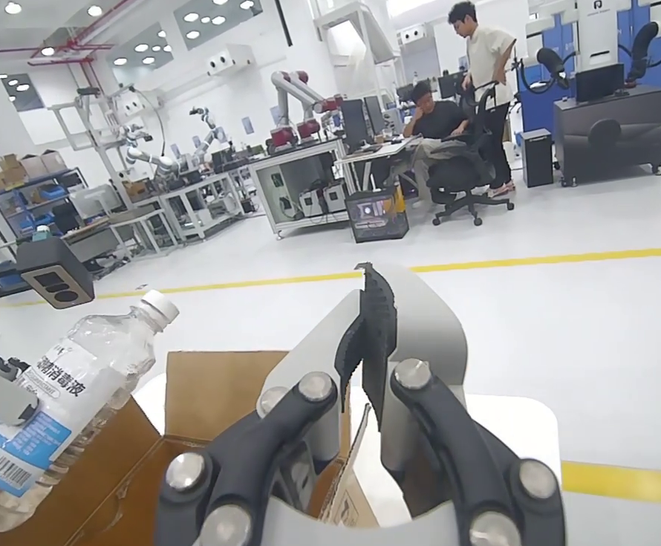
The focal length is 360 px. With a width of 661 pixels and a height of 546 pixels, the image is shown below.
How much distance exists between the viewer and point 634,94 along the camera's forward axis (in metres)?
2.61

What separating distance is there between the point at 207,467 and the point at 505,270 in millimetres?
2307

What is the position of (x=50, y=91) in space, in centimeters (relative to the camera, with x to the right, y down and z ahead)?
(-502.6, -325.1, 674.2)

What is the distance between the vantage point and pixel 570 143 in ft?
9.57

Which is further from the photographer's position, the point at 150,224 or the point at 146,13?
the point at 146,13

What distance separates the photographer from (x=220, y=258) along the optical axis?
409.2 centimetres

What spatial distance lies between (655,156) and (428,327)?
12.702ft

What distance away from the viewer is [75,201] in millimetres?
5193

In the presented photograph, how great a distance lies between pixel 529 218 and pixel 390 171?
4.201ft

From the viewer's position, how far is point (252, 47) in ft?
20.87

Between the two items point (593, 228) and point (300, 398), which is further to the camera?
point (593, 228)

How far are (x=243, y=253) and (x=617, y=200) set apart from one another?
3.52 meters

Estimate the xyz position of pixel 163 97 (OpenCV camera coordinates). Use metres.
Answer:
(-3.168, -3.265, 7.070)

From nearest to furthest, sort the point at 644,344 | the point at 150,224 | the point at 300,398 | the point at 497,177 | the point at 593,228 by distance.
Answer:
the point at 300,398, the point at 644,344, the point at 593,228, the point at 497,177, the point at 150,224

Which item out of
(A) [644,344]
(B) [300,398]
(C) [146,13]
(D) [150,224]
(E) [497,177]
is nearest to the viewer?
(B) [300,398]

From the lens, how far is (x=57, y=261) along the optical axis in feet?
1.00

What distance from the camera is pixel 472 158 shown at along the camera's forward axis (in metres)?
2.88

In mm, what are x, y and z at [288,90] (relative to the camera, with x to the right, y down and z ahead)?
(-458, -1878, 3822)

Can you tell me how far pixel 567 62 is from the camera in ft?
9.93

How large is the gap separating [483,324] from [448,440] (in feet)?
5.96

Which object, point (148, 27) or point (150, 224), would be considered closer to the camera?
point (150, 224)

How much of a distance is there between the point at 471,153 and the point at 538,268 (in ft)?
4.13

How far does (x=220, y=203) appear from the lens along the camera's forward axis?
566.6 centimetres
